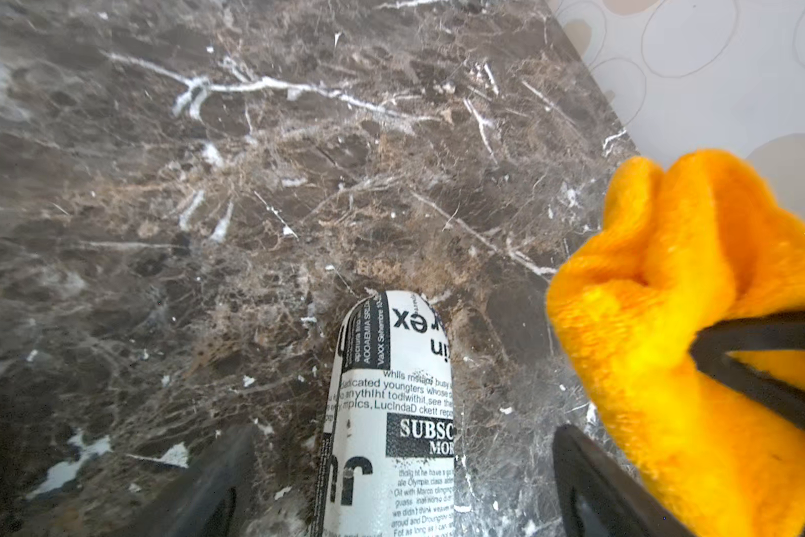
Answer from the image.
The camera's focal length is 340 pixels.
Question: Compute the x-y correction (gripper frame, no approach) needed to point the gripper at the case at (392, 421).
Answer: left by 3 millimetres, down by 41 millimetres

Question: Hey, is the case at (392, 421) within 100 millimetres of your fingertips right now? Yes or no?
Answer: yes

